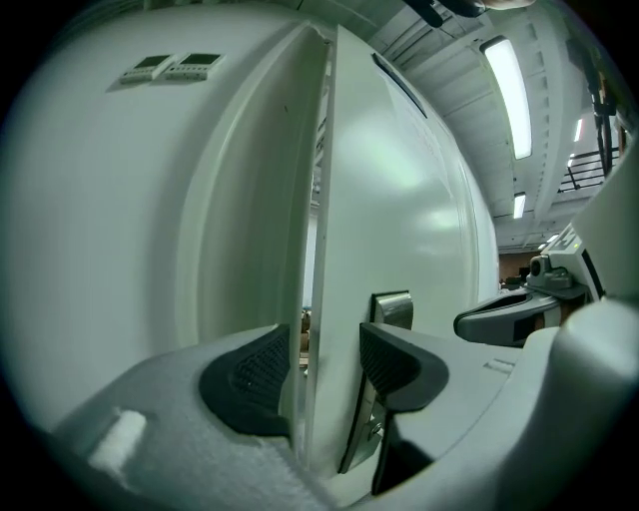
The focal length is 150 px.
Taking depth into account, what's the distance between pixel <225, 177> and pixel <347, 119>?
14.7 cm
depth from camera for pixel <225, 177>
12.8 cm
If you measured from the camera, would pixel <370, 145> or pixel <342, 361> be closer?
Pixel <342, 361>
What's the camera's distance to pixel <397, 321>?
14.4 cm
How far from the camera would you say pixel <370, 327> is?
10.2 cm
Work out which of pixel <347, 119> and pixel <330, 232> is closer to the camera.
Pixel <330, 232>
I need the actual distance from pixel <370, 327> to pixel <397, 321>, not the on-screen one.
6.5 cm
